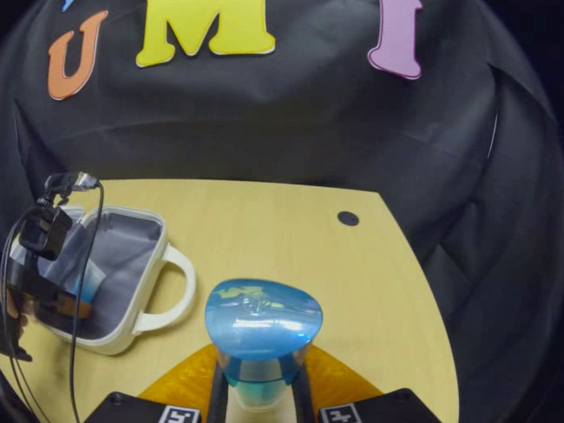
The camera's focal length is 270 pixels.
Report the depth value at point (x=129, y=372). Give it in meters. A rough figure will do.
0.27

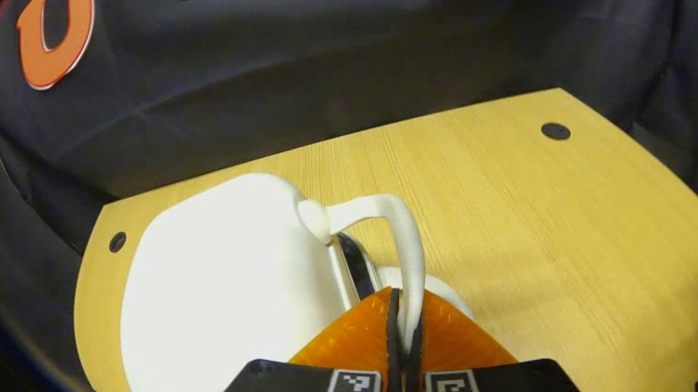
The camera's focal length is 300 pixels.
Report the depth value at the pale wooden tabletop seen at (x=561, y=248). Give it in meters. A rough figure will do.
0.26

